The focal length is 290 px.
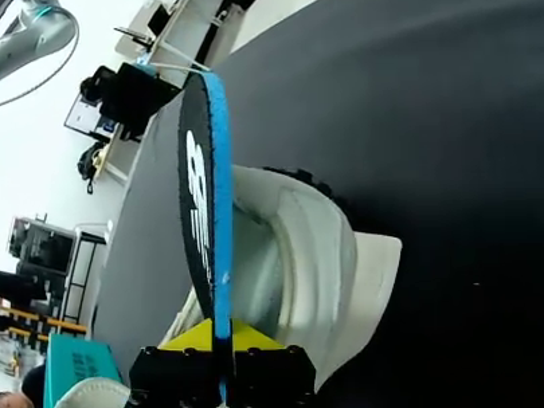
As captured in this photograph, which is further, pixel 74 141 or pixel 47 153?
pixel 74 141

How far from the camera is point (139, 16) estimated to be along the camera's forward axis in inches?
101.44

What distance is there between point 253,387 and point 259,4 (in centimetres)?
348.0

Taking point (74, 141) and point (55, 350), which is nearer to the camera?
point (55, 350)

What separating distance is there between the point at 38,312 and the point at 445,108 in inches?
104.68

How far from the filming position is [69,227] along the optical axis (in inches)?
91.43

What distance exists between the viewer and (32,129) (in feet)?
6.640

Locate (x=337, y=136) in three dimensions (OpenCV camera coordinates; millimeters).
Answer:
(57, -57, 232)

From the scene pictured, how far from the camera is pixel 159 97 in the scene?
1.968 m

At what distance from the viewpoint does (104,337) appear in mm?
536

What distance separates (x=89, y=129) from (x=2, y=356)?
109.11 inches

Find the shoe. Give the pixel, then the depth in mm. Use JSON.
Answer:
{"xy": [313, 273], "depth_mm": 122}

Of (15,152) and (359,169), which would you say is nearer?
(359,169)

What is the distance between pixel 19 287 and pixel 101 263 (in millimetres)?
1187

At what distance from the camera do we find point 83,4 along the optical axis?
2.193 m

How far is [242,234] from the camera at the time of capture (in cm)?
13.2

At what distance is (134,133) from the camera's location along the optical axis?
2054 mm

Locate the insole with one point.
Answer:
[206, 206]

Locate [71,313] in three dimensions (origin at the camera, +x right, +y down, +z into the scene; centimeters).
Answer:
(-208.9, 118.4, 230.6)
